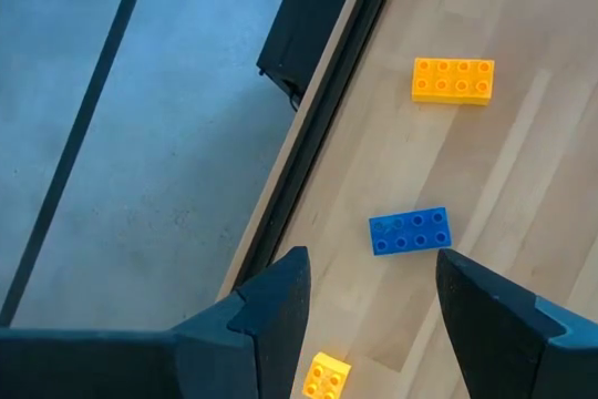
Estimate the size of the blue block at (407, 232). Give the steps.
Physical size ≈ 6.4 cm
Edges: (370, 237), (448, 227)
Size in pixels = √((448 - 370)² + (237 - 227)²) = 79 px
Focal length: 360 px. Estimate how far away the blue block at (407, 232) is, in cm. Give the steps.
Distance = focal length · physical size / size in pixels = 360 · 6.4 / 79 = 29.2 cm
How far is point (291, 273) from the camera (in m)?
0.085
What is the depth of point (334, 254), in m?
0.327
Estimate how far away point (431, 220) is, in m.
0.294
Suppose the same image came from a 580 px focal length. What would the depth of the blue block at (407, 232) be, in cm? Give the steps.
Distance = focal length · physical size / size in pixels = 580 · 6.4 / 79 = 47.0 cm
